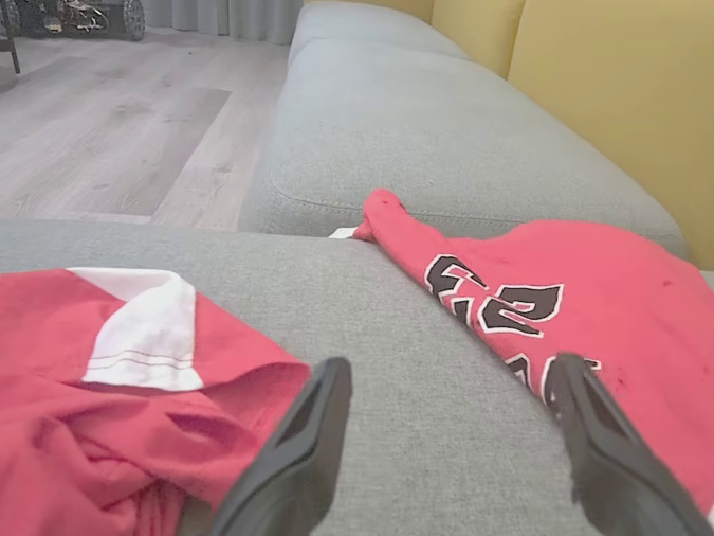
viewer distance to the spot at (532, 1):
1.37 meters
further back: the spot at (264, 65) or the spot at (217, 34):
the spot at (217, 34)
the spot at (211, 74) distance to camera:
2.50 meters
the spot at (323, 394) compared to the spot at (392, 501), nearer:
the spot at (323, 394)
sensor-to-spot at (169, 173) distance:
1.47 meters
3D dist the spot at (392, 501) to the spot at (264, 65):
2.90 meters
